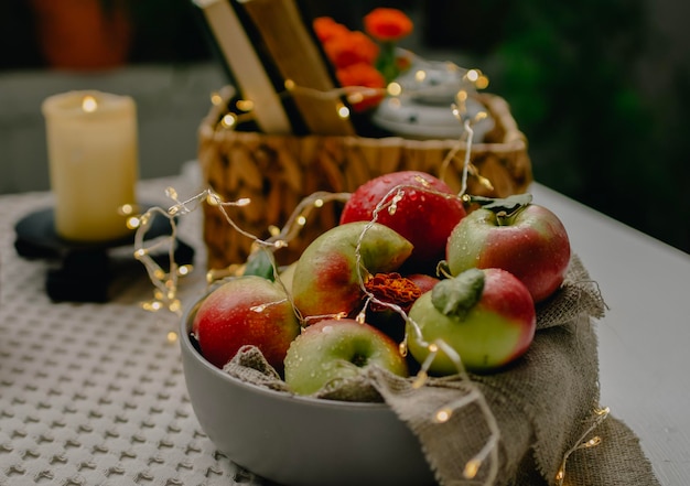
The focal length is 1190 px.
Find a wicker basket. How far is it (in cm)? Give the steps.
Location: (334, 173)
Endpoints: (205, 206), (526, 147)
Span in the image = sqrt((526 - 205)^2 + (206 - 147)^2) = 326 px
Physical span ≈ 28.9 cm
Depth = focal length * physical span / span in the image = 1190 * 28.9 / 326 = 105.5 cm
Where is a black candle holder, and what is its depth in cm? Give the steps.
Location: (83, 256)
Endpoints: (17, 251), (193, 258)
Span in the image = sqrt((193 - 17)^2 + (258 - 251)^2) = 176 px
Physical span ≈ 15.2 cm
Depth = focal length * physical span / span in the image = 1190 * 15.2 / 176 = 102.8 cm
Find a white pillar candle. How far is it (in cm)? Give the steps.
Location: (92, 162)
Endpoints: (89, 92), (94, 240)
Span in the image = sqrt((94 - 89)^2 + (240 - 92)^2) = 148 px
Physical span ≈ 13.2 cm
Depth = focal length * physical span / span in the image = 1190 * 13.2 / 148 = 106.1 cm
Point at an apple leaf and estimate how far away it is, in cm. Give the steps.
Location: (504, 203)
Endpoints: (471, 202), (531, 201)
Span in the image = sqrt((531 - 471)^2 + (202 - 201)^2) = 60 px
Physical span ≈ 3.9 cm
Depth = focal length * physical span / span in the image = 1190 * 3.9 / 60 = 77.3 cm
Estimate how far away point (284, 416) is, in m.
0.715
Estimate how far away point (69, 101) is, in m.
1.072
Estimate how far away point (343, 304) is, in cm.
76.4
